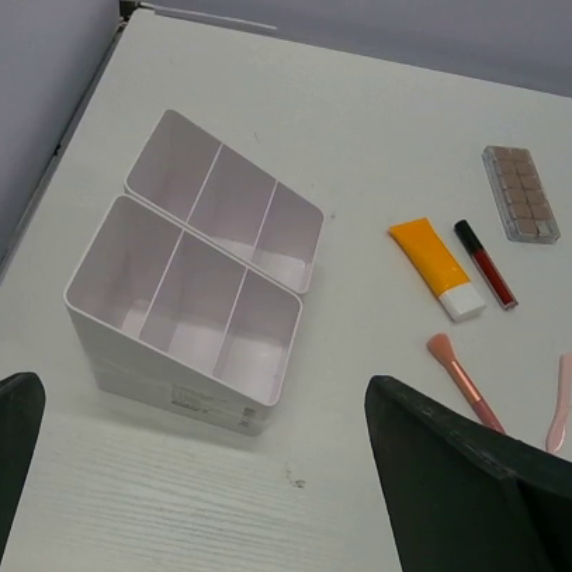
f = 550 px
Q1. my fingertips and the white six-compartment box located at column 198, row 291: how far apart (inches)?
A1. 12 inches

Q2. How deep is the pink brush located at column 463, row 382 relative to the fingertips, in the gripper's pointing direction (inches)?
A2. 7 inches

Q3. I'm aiming for the pink spatula located at column 564, row 401: left or right from here?
A3. right

Q4. What's the approach-axis offset to the orange tube located at column 434, row 266 from the fingertips (inches)?
A4. 11 inches

Q5. How far must the jaws travel forward to reach the level of the pink spatula located at column 564, row 401 (inches)?
A5. 6 inches

